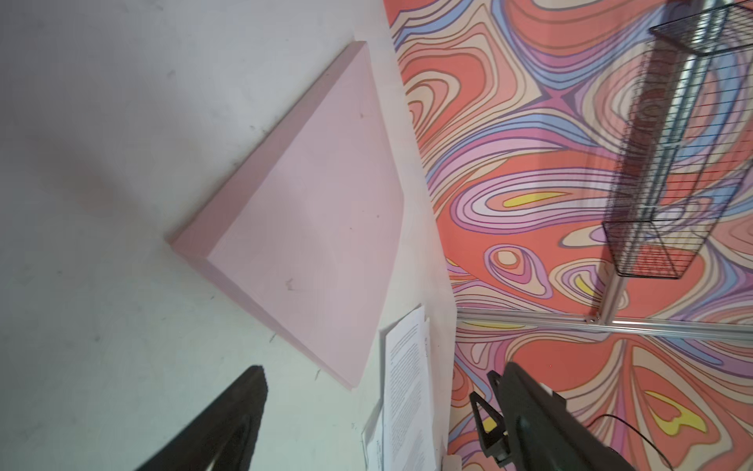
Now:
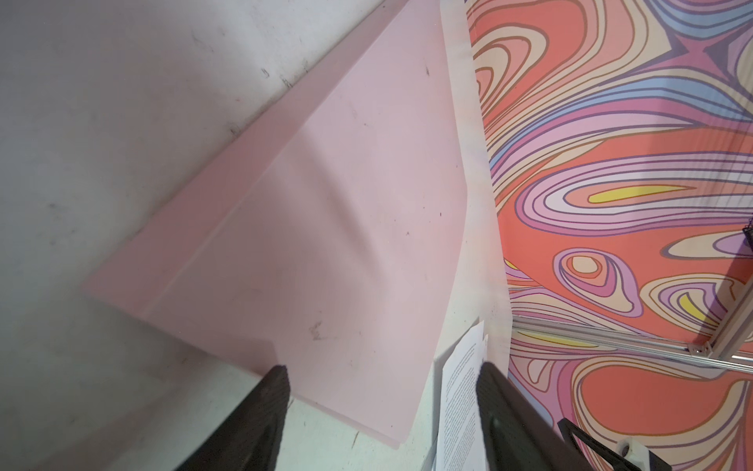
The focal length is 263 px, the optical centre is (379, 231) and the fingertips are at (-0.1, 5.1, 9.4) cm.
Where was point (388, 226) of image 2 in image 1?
[338, 223]
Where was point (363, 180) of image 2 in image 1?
[319, 192]
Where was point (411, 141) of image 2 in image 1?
[353, 165]
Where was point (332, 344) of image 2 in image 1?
[302, 296]
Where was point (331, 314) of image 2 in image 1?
[302, 276]
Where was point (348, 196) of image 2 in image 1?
[309, 202]
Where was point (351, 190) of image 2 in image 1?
[311, 198]
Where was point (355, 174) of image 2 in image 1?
[313, 188]
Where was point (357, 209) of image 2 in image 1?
[316, 210]
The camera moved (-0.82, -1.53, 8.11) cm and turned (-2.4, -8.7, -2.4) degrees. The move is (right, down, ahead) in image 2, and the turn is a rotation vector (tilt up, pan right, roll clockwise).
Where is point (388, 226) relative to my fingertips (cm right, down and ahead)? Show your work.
Same point in image 1: (338, 223)
Lens distortion: small
With the camera's turn undone = (338, 223) rotated by (2.4, 8.7, 2.4) degrees = (379, 211)
Shift in y = 211 − 226 = -15 px
Pixels from centre = 211 − 231 = -20 px
Depth = (focal length × move down − pixels from centre × move ahead) / shift = (263 × (-1.53) − (-20) × 8.11) / (-15) = (-402.39 − (-162.2)) / (-15) = -240.19 / (-15) = 16.0 cm
Right of the camera = (x − centre x) × depth / focal length = (388 − 379) × 16.0 / 263 = 0.5 cm
Down from the camera = (y − centre y) × depth / focal length = (226 − 231) × 16.0 / 263 = -0.3 cm
From the fingertips = (right, down, depth) − fingertips = (0.5, -0.3, 16.0) − (-0.1, 5.1, 9.4) = (0.6, -5.4, 6.6) cm
Between the fingers? no
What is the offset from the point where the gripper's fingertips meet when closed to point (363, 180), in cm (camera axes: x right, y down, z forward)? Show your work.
Same point in image 1: (319, 192)
Lens distortion: small
With the camera's turn undone = (319, 192) rotated by (2.4, 8.7, 2.4) degrees = (362, 180)
Shift in x = 362 − 363 = -1 px, too small to triangulate
Depth by eye ≈ 14.2 cm
Right of the camera ≈ -0.8 cm
Down from the camera ≈ -2.6 cm
From the fingertips = (right, down, depth) − fingertips = (-0.8, -2.6, 14.2) − (-0.1, 5.1, 9.4) = (-0.7, -7.7, 4.8) cm
Between the fingers? no
